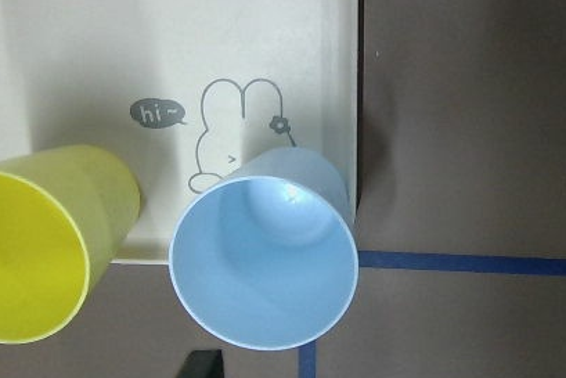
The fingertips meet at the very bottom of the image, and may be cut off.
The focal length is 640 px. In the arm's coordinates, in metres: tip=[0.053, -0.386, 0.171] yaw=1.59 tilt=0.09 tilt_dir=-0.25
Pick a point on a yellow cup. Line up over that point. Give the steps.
Yellow cup: pixel (29, 229)
Going straight down, the gripper lands at: (409, 171)
Offset right in the image ≈ -0.183 m
Offset up in the image ≈ -0.015 m
Image right, in the arm's axes = (cos(yaw), sin(yaw)) = (cos(1.59), sin(1.59)) = (-0.019, 1.000)
Image up, in the arm's axes = (-sin(yaw), cos(yaw)) = (-1.000, -0.019)
Move = offset right × image right + offset up × image up = -0.183 × (-0.019, 1.000) + (-0.015) × (-1.000, -0.019) = (0.018, -0.183) m
Goal = tip + move = (0.053, -0.386) + (0.018, -0.183) = (0.071, -0.569) m
Distance to move = √(0.018² + (-0.183)²) = 0.184 m
Lined up before moving (within 0.02 m)? 0.184 ≥ 0.02, so no
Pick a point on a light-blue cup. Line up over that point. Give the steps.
Light-blue cup: pixel (263, 249)
Going straight down, the gripper lands at: (409, 171)
Offset right in the image ≈ -0.075 m
Offset up in the image ≈ -0.035 m
Image right, in the arm's axes = (cos(yaw), sin(yaw)) = (cos(1.59), sin(1.59)) = (-0.019, 1.000)
Image up, in the arm's axes = (-sin(yaw), cos(yaw)) = (-1.000, -0.019)
Move = offset right × image right + offset up × image up = -0.075 × (-0.019, 1.000) + (-0.035) × (-1.000, -0.019) = (0.036, -0.074) m
Goal = tip + move = (0.053, -0.386) + (0.036, -0.074) = (0.089, -0.460) m
Distance to move = √(0.036² + (-0.074)²) = 0.082 m
Lined up before moving (within 0.02 m)? 0.082 ≥ 0.02, so no
